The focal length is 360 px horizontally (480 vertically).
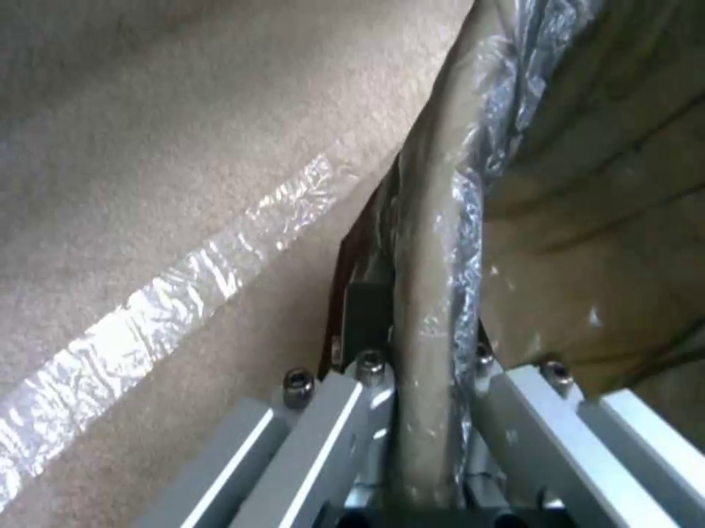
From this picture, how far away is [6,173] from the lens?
0.228 meters

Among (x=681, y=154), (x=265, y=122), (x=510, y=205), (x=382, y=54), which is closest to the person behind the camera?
(x=681, y=154)

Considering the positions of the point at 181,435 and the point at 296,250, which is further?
the point at 296,250

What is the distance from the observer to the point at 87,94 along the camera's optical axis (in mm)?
250

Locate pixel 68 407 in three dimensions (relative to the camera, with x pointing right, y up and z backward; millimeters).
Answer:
(-170, -65, -211)

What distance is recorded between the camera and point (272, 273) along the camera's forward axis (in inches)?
12.03

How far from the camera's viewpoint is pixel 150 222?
0.263 metres

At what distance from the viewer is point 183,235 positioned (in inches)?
10.68

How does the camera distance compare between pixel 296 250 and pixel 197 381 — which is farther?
pixel 296 250

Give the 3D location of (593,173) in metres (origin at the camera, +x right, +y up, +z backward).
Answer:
(0.144, 0.041, -0.212)

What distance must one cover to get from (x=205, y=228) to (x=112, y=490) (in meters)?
0.145

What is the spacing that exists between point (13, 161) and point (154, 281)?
0.101 meters

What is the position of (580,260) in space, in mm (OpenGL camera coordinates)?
(150, 2, -234)

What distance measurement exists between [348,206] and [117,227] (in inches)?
7.89

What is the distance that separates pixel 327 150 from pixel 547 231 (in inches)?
8.13

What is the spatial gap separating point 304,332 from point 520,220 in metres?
0.186

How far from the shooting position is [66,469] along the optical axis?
20.3 centimetres

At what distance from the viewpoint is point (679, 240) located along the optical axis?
0.198m

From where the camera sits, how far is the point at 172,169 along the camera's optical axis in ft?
0.895

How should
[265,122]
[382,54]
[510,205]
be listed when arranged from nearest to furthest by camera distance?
[510,205]
[265,122]
[382,54]

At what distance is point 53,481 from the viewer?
0.654 ft

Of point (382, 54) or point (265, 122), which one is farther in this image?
point (382, 54)

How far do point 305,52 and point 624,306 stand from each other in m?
0.312
